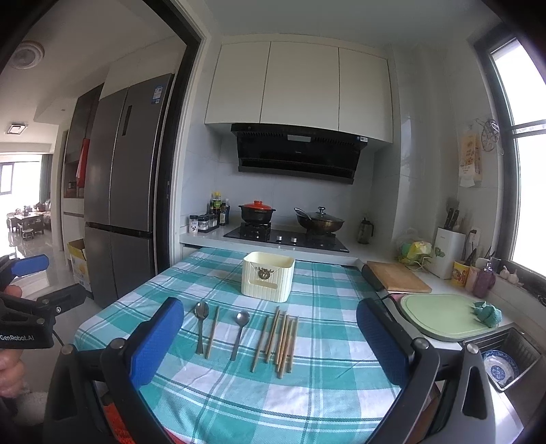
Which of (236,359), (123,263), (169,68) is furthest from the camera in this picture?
(123,263)

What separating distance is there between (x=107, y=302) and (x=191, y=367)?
5.290ft

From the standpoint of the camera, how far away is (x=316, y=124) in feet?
3.748

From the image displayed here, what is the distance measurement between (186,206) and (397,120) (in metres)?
1.450

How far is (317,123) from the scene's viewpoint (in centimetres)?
114.1

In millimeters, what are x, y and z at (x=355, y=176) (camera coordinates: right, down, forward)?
(681, -472, 1520)

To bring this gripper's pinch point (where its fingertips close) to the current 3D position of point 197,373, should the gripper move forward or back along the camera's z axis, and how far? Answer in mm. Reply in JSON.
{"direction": "forward", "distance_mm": 199}

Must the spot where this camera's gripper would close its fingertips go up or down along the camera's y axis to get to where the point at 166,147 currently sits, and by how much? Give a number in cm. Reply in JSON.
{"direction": "up", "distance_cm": 53.6}

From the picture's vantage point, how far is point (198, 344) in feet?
1.368

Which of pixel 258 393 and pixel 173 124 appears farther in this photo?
pixel 173 124

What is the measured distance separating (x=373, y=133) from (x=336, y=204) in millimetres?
639

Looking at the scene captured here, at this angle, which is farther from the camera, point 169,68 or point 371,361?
point 169,68

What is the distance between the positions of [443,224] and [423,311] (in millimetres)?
709

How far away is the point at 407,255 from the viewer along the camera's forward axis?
944mm

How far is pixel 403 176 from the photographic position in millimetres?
1023

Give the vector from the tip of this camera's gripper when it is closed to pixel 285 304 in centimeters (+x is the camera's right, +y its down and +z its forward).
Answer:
(5.2, 18.4, 52.8)

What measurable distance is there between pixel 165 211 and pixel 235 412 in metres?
1.072

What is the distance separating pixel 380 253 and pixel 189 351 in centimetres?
121.4

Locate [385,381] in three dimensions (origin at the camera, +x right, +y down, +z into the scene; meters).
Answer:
(0.249, 0.311, 0.316)

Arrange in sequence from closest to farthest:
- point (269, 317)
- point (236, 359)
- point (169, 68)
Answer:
point (236, 359), point (269, 317), point (169, 68)

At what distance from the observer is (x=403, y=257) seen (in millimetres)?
991

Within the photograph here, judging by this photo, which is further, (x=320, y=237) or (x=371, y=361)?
(x=320, y=237)

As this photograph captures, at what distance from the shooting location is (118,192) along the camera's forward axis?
3.686 feet

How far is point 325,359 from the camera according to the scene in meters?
0.408

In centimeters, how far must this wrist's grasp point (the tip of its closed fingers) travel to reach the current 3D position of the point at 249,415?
28.7

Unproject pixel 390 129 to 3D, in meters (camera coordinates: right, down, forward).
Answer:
(0.795, -0.698, 1.076)

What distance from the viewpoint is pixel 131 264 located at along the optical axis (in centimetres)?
119.6
